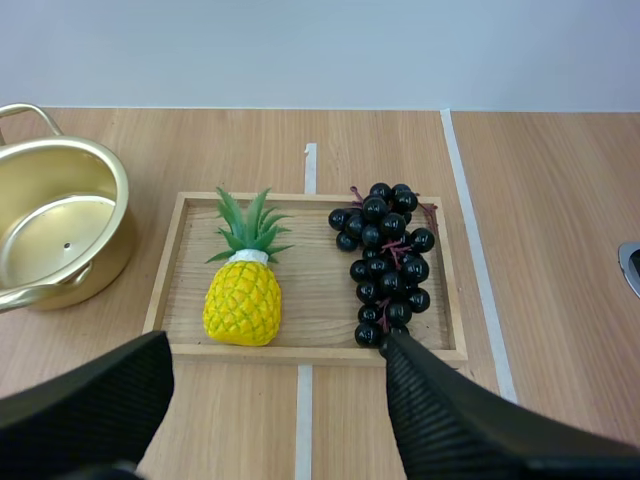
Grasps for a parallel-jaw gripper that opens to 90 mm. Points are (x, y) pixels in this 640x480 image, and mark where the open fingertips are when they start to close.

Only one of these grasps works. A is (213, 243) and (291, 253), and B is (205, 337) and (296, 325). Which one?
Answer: A

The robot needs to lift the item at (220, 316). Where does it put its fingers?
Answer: [[202, 284], [295, 285]]

